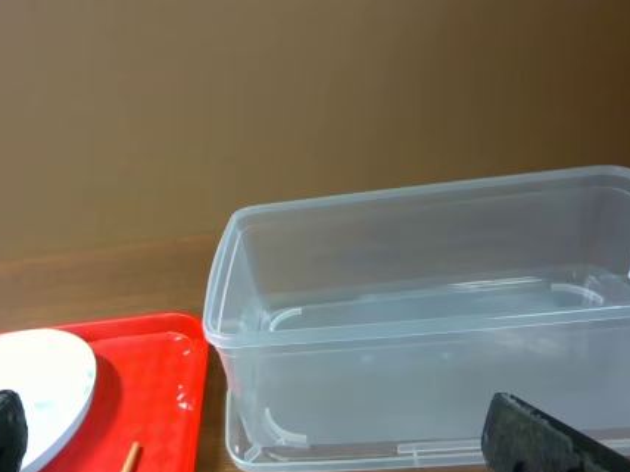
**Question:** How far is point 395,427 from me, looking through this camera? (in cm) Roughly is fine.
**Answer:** 30 cm

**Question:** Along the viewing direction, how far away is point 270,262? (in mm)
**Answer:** 432 mm

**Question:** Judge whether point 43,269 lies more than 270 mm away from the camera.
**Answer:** yes

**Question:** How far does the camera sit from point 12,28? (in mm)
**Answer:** 495 mm

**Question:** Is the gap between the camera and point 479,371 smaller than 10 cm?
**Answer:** no

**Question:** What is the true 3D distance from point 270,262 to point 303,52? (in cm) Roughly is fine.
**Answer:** 26 cm

